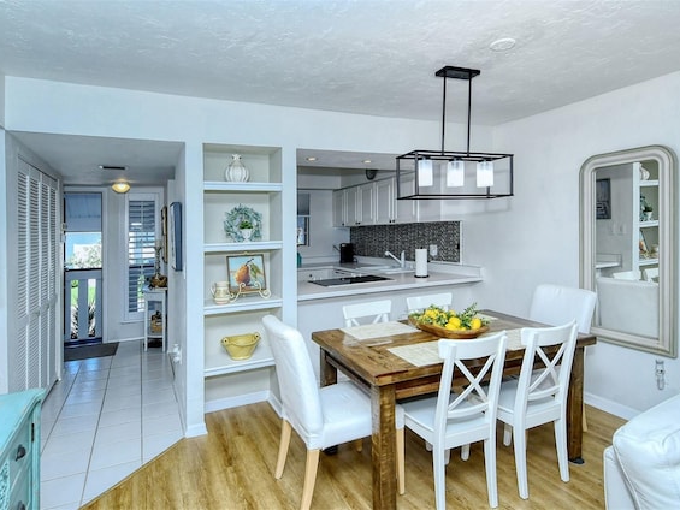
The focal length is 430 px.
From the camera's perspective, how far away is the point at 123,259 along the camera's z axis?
225 inches

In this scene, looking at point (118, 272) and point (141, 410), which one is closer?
point (141, 410)

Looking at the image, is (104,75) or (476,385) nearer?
(476,385)

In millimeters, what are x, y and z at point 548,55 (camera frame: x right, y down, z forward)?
(1176, -1124, 2373)

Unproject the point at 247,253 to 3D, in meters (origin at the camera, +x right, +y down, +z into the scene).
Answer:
(-0.79, -0.02, 3.64)

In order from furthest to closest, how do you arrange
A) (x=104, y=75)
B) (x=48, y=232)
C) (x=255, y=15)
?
(x=48, y=232) → (x=104, y=75) → (x=255, y=15)

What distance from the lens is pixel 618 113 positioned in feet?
9.90

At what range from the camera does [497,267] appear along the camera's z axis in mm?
4085

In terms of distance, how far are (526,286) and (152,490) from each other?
3236mm

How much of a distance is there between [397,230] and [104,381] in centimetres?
377

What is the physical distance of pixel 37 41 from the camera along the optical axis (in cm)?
214

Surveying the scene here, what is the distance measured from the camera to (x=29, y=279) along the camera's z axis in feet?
10.4

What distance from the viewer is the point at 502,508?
213 cm

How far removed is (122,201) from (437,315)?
471cm

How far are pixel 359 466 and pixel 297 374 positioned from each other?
945 millimetres

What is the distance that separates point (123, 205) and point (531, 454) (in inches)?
213

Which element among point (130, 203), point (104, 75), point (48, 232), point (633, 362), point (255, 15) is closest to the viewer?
point (255, 15)

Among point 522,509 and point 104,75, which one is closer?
point 522,509

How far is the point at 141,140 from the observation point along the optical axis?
9.45ft

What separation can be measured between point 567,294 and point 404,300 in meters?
1.41

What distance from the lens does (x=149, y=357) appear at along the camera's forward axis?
198 inches

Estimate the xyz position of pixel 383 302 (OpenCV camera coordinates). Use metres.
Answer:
(0.32, 0.35, 3.13)

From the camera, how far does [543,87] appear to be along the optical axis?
2.91m
